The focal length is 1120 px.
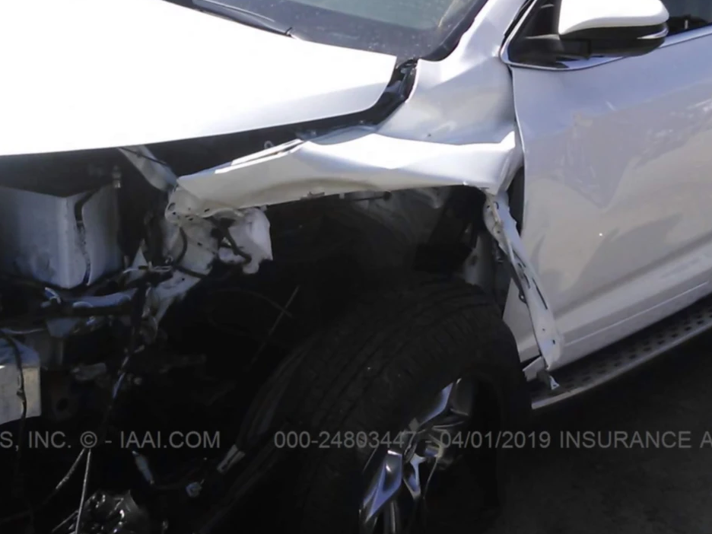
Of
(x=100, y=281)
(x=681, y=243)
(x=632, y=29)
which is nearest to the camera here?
(x=100, y=281)

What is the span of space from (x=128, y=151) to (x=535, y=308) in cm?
116

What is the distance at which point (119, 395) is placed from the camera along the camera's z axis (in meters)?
2.55

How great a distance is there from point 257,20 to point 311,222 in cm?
58

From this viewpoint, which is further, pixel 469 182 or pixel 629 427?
pixel 629 427

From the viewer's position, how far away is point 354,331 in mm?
2771

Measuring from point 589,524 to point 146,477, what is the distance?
1627 mm

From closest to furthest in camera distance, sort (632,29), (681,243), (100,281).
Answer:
(100,281)
(632,29)
(681,243)

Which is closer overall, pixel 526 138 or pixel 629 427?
pixel 526 138

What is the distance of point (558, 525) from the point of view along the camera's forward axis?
3.57 meters

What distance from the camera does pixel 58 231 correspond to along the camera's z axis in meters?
2.51

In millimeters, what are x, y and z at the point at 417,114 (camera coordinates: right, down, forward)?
(153, -378, 2776)

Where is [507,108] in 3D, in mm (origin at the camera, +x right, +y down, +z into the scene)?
(397, -418, 2967)

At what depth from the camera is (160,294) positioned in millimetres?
2578

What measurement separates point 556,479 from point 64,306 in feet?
6.45

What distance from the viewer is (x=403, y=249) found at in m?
3.15

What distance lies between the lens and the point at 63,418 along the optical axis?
2.48 metres

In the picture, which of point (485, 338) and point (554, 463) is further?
point (554, 463)

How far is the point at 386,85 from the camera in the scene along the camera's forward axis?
8.99ft

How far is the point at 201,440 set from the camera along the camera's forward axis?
2.82 m

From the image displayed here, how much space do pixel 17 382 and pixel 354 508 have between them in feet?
2.86

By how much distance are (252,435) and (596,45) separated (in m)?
1.39

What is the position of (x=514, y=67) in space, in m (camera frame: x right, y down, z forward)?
(0.42, -0.53, 2.98)
